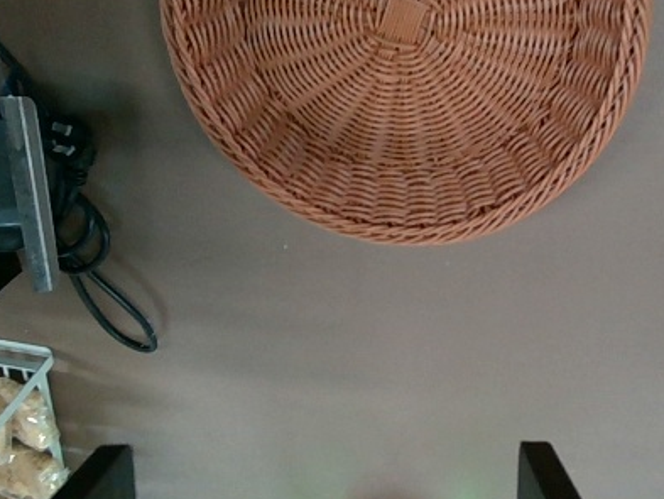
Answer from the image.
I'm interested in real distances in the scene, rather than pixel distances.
how far between the spot at column 413, row 455 and the spot at column 615, row 428
Round it. Tell me briefly.
Answer: Best guess: 20 cm.
Depth comparison between the spot at column 615, row 428 and the spot at column 355, row 220: which is farther? Answer in a sentence.
Answer: I think the spot at column 615, row 428.
How much is the distance from the spot at column 46, row 110 to the spot at column 92, row 320? Round it. Answer in a sentence.
Answer: They're about 21 cm apart.
For this image, determine the depth of the spot at column 92, row 320. Round it. Tell me briefly.
Answer: 64 cm from the camera.
Checking: how far is the spot at column 413, row 455 from my camera right now? Round it. Tell me briefly.
Answer: 65 cm, roughly.
